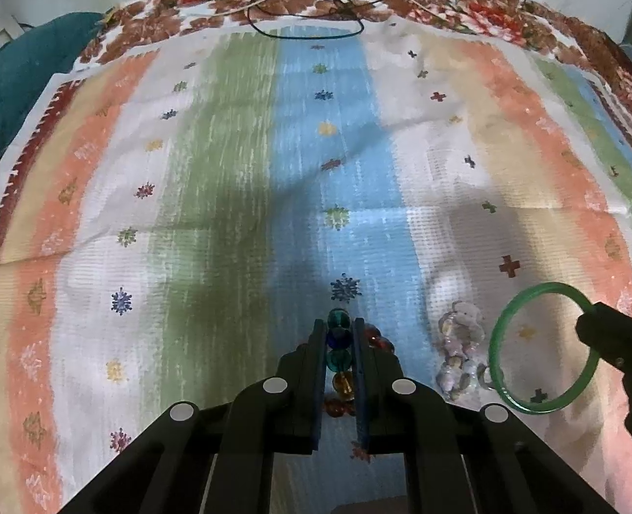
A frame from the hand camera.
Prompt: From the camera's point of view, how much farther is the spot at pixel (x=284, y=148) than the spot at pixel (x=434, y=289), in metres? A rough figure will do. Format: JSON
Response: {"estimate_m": 0.06}

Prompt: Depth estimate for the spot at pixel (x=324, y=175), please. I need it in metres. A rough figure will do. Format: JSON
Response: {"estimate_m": 0.26}

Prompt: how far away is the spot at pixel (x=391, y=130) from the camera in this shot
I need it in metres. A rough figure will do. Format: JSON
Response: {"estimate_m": 0.28}

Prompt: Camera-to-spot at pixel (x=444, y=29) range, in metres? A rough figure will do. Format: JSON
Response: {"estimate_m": 0.42}

